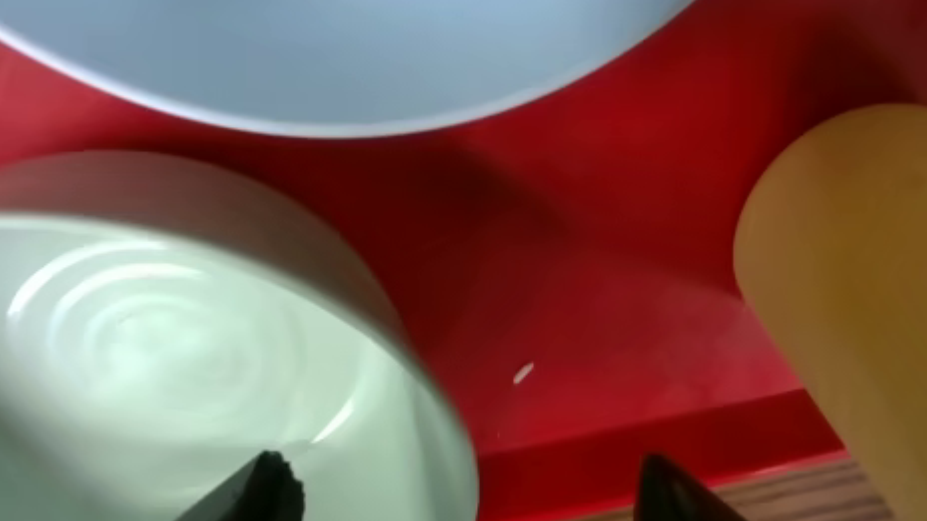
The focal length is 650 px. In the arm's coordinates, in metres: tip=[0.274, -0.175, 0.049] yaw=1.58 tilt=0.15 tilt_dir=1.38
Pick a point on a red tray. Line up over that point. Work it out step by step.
Red tray: pixel (536, 222)
Spot straight below the gripper: (428, 290)
Gap right in the picture ~ 0.023 m
Gap up in the picture ~ 0.016 m
Picture right, in the arm's axes = (cos(yaw), sin(yaw)) = (cos(1.58), sin(1.58)) = (-0.009, 1.000)
Picture up, in the arm's axes = (-sin(yaw), cos(yaw)) = (-1.000, -0.009)
Move = gap right * picture right + gap up * picture up = 0.023 * (-0.009, 1.000) + 0.016 * (-1.000, -0.009) = (-0.016, 0.023) m
New position = tip + move = (0.274, -0.175) + (-0.016, 0.023) = (0.258, -0.152) m
Distance to move = sqrt((-0.016)**2 + 0.023**2) = 0.028 m
Lined up to begin with (within 0.02 m)? 0.028 >= 0.02, so no
